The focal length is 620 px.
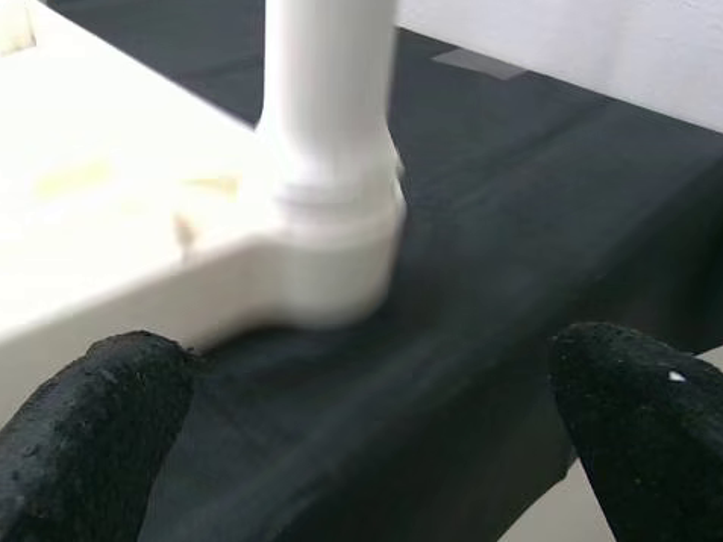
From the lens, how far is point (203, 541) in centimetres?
16.1

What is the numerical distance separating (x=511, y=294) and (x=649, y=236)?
0.096 meters

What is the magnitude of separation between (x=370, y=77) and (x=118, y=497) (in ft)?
0.499

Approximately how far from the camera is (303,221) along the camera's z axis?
21.3 cm

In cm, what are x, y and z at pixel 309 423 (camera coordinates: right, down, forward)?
(-1.7, 4.9, 19.6)

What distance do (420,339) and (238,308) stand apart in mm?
68

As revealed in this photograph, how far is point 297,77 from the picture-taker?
0.188m

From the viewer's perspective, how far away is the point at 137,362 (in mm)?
82

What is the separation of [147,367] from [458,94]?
0.363m

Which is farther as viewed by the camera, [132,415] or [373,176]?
[373,176]

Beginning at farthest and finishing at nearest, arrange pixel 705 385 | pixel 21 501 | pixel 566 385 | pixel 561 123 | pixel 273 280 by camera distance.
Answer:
pixel 561 123 > pixel 273 280 > pixel 566 385 > pixel 705 385 > pixel 21 501

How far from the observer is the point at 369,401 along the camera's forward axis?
206 millimetres

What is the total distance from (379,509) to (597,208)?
0.622 ft

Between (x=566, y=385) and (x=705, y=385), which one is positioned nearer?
(x=705, y=385)

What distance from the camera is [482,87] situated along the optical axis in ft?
1.398

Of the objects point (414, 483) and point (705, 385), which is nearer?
point (705, 385)

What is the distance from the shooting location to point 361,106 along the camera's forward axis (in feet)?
0.643

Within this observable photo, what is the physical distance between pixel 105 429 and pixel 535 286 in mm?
215

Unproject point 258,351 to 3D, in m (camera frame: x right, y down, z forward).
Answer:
(-0.037, 0.029, 0.217)

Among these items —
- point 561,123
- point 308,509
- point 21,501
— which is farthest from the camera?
point 561,123

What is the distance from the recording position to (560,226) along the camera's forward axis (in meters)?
0.293

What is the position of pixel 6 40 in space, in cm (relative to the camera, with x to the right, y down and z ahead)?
(-23.7, -15.5, 40.2)

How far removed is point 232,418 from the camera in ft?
0.634
